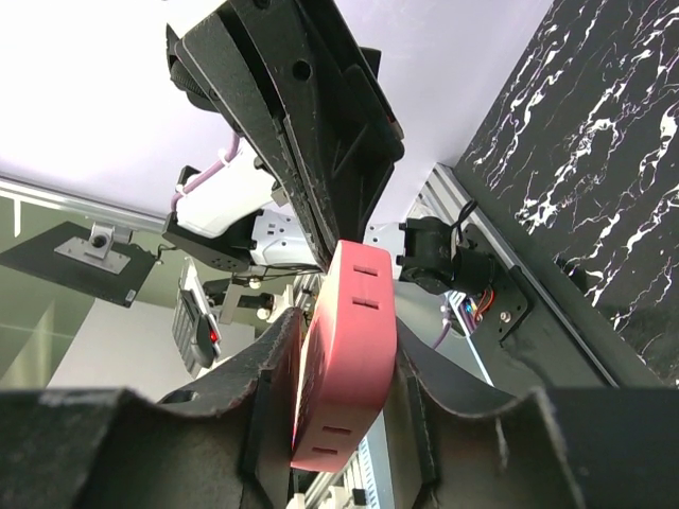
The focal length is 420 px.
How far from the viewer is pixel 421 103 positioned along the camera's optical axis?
741 mm

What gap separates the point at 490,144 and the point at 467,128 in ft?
0.37

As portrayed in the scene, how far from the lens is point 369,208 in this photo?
7.31 inches

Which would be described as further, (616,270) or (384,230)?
(384,230)

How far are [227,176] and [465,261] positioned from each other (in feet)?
1.07

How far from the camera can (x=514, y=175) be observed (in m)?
0.60

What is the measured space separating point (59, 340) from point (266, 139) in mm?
3014

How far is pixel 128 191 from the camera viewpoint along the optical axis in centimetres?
78.0

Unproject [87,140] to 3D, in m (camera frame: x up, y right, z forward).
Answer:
(0.206, -0.445, 0.714)

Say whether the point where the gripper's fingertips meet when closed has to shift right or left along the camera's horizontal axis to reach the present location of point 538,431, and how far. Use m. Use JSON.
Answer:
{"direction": "right", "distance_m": 0.017}

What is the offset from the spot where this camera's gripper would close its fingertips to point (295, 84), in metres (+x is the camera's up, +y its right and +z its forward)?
(0.089, -0.018, 0.017)

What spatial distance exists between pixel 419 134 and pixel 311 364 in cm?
72.4

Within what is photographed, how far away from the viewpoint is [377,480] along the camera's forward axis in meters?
0.74

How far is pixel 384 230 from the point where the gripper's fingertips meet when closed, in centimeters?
38.7

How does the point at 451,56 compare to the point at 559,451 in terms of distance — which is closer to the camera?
the point at 559,451

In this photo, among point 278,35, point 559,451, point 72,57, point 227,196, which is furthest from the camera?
point 72,57

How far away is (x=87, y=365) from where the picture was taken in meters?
2.23

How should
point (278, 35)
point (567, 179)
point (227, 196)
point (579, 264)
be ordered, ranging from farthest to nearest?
1. point (567, 179)
2. point (579, 264)
3. point (227, 196)
4. point (278, 35)

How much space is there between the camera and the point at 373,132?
0.661ft

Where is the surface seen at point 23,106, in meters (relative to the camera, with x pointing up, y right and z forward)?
(0.250, -0.523, 0.672)

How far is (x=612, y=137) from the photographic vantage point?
0.46 metres

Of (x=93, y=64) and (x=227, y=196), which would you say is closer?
(x=227, y=196)

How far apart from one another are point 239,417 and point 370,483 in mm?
804

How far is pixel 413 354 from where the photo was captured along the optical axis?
9.5 cm

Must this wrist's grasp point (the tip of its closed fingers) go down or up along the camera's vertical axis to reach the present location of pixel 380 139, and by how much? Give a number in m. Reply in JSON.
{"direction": "up", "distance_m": 0.078}

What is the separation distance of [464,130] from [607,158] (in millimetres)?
350

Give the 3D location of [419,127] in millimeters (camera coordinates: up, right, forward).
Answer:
(243, 141, 769)
